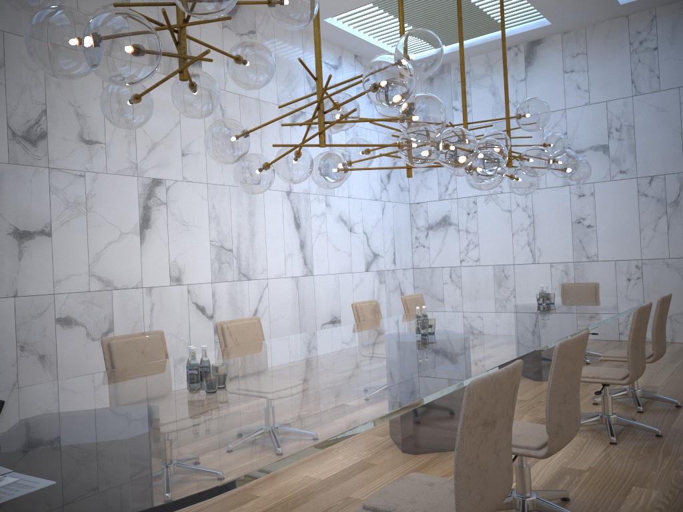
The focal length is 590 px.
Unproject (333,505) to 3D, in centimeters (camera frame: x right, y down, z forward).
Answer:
(-5, 146, 347)

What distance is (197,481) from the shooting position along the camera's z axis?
1.63m

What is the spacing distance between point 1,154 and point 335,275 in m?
5.18

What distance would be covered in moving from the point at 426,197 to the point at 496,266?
1895 millimetres

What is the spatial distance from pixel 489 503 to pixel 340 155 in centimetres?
278

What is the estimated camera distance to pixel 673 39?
870cm

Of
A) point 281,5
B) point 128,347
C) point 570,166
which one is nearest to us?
point 281,5

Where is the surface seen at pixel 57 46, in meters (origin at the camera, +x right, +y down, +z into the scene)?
(-1.08, -0.80, 2.25)

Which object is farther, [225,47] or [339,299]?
[339,299]

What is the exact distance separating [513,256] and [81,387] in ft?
27.4

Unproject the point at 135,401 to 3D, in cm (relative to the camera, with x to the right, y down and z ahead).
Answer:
(-93, 66, 268)

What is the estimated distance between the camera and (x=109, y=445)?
202 centimetres

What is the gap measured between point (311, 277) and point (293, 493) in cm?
542

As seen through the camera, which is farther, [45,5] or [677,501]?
[677,501]

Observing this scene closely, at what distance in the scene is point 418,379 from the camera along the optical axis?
2.86m

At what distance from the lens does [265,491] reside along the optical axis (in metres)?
3.73

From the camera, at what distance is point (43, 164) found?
5.80 m

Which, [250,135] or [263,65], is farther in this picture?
[250,135]

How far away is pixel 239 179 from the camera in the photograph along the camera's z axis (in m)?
3.96

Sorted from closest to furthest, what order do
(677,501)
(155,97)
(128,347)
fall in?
(677,501)
(128,347)
(155,97)

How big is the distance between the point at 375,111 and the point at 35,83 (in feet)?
19.9

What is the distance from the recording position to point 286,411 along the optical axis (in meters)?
2.37

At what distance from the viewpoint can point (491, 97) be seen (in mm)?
10399
